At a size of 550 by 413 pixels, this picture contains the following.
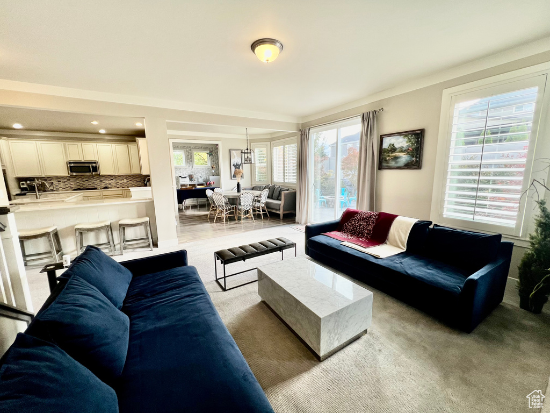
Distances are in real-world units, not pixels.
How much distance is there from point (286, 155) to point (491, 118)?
5181 millimetres

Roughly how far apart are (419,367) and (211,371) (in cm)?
150

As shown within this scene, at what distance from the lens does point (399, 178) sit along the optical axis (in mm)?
3633

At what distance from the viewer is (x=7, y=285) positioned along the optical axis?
173 cm

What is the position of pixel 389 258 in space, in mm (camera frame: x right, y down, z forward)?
(1324, 601, 2592)

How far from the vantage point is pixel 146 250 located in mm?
4023

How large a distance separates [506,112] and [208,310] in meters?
3.70

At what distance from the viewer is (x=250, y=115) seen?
15.9 ft

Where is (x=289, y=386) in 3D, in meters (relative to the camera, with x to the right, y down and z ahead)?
(0.10, 1.21, 1.51)

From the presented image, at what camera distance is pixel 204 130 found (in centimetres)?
583

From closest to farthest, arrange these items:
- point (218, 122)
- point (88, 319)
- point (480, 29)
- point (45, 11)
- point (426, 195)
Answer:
point (88, 319)
point (45, 11)
point (480, 29)
point (426, 195)
point (218, 122)

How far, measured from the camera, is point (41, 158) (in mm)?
5574

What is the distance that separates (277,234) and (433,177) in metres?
3.00

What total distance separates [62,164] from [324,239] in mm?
6951

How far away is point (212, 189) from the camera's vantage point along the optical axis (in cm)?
754

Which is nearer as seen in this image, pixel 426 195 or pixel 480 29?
pixel 480 29

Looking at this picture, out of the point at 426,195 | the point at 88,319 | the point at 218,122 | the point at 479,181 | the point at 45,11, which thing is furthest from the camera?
the point at 218,122

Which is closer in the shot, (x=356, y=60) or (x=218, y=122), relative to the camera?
(x=356, y=60)

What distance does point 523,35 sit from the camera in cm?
221

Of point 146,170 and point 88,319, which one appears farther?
point 146,170

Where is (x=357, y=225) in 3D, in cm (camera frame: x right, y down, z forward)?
(126, 28, 338)

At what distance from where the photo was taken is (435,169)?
315cm

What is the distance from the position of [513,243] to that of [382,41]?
2433mm
